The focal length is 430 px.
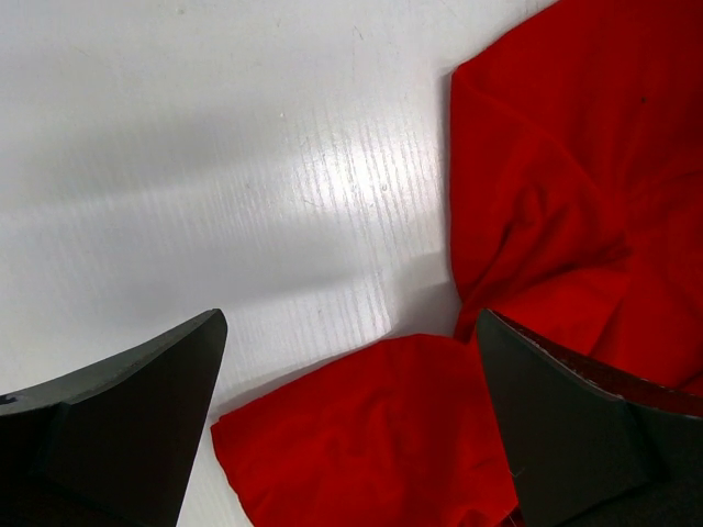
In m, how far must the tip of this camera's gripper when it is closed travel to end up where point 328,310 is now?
0.075

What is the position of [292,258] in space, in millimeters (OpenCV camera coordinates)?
(-30, -6, 215)

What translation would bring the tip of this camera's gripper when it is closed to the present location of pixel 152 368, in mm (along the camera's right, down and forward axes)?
(-44, 5, -52)

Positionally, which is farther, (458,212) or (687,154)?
(687,154)

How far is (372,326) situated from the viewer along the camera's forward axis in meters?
0.230

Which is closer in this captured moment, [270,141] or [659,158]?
[270,141]

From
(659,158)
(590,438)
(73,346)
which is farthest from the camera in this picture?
(659,158)

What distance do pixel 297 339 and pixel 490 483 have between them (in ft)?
0.382

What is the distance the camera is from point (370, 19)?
0.203 meters

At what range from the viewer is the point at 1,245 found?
188 mm

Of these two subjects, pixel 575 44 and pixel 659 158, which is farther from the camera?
pixel 659 158

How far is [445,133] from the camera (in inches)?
8.64

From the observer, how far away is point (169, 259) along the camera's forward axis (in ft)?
0.667

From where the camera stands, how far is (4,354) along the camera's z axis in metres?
0.196

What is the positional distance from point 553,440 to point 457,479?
130 mm

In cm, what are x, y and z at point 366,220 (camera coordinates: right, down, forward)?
(0.6, -2.5, 21.9)

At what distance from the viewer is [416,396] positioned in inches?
8.74

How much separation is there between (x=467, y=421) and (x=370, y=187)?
0.400ft

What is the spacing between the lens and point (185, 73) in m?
0.191

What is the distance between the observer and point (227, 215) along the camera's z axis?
20.5cm

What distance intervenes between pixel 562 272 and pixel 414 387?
0.316 feet

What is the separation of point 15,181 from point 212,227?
0.276ft

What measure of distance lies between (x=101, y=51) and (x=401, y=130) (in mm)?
138

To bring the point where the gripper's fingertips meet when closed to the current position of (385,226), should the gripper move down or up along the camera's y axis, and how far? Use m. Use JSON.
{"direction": "up", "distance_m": 0.040}

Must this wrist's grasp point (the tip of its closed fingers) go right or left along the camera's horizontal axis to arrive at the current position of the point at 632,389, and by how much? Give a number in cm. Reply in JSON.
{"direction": "right", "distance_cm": 5.4}

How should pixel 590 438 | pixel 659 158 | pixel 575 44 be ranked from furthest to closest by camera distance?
pixel 659 158 > pixel 575 44 > pixel 590 438

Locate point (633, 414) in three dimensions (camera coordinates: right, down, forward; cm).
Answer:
(4.4, 2.3, 6.7)
